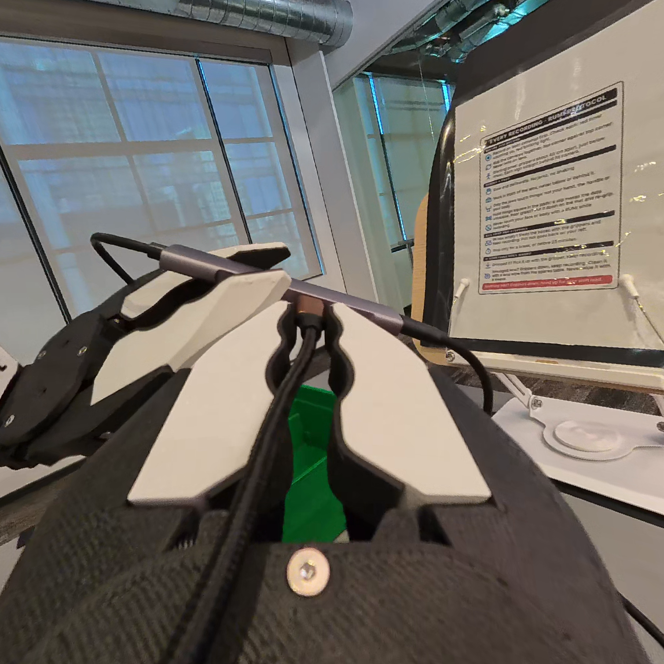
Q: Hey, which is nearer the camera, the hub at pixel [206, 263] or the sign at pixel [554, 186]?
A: hub
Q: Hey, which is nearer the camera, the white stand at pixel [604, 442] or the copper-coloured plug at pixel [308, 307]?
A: copper-coloured plug
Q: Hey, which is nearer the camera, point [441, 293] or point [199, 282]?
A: point [199, 282]
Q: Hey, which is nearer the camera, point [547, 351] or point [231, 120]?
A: point [547, 351]
